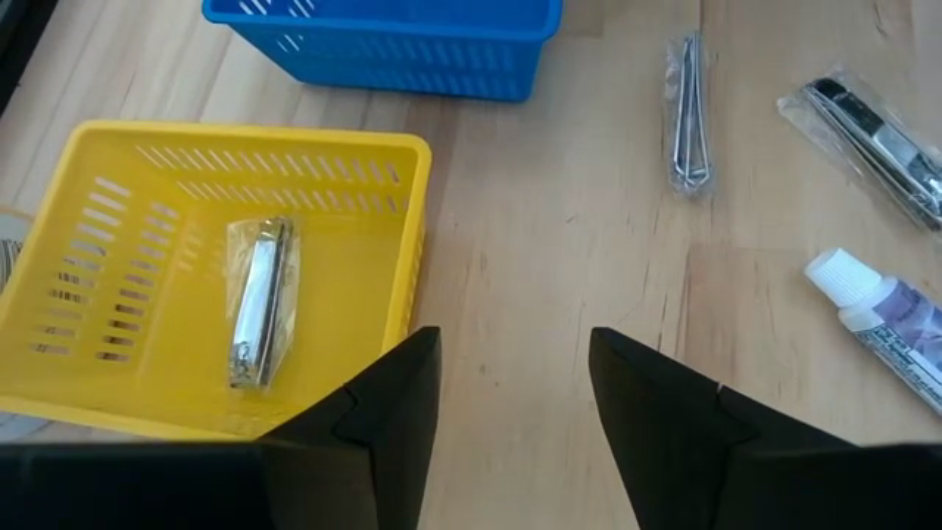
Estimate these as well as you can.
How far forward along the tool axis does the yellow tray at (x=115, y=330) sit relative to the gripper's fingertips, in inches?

3.5 inches

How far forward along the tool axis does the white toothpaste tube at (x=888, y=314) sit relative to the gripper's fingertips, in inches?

2.2 inches

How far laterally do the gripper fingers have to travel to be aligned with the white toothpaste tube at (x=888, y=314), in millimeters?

Right by 137 millimeters

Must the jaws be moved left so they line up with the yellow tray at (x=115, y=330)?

Yep

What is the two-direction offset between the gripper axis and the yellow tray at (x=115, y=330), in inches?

Left by 6.7 inches, then down by 1.6 inches

